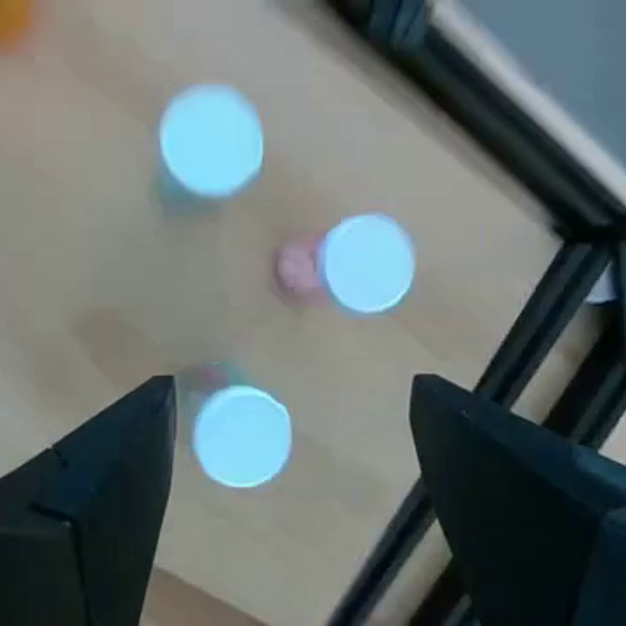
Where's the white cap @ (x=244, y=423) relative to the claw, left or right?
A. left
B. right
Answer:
A. left
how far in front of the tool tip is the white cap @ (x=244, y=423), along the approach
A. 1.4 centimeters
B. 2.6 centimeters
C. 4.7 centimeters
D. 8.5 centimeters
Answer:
B. 2.6 centimeters
